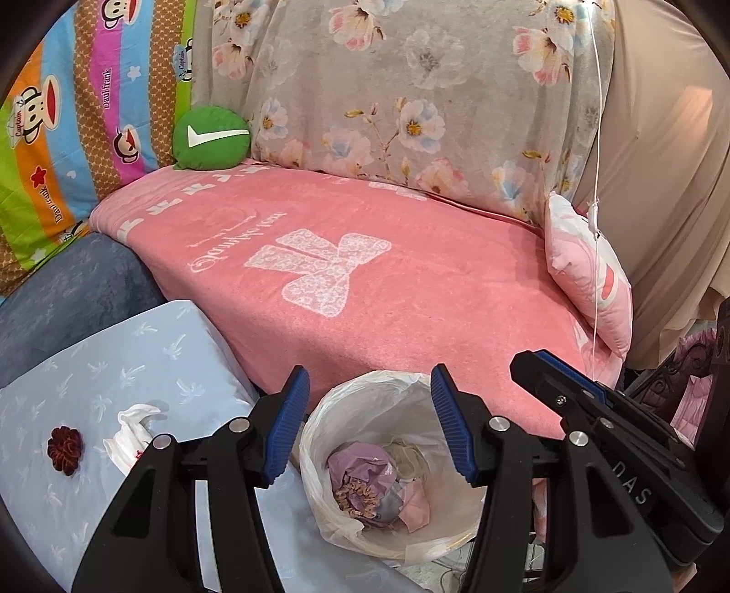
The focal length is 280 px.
1. How far into the scene is the pink scrap at pixel (418, 504), counting from the camera (centimetres)? Write numbers in words.
Thirty-eight centimetres
2. Figure out whether the pink blanket at pixel (365, 274) or the tan scrunchie at pixel (354, 495) is nearer the camera.
The tan scrunchie
3. Is the point at (281, 358) more distant from the camera than 80 centimetres? Answer yes or no.
No
4. Does the point at (503, 161) appear deeper in the image than the point at (477, 493)? Answer yes or no.
Yes
5. how far apart the tan scrunchie at pixel (354, 495) and the pink scrap at pixel (418, 504)
Use centimetres. Write numbers in words.
Eleven centimetres
6. Given 100 centimetres, is the point at (491, 203) nearer the camera than that? Answer yes or no.
Yes
7. Please report the distance between the lens and the point at (503, 184). Use centimetres. Write numbers in words.
Seventy-six centimetres
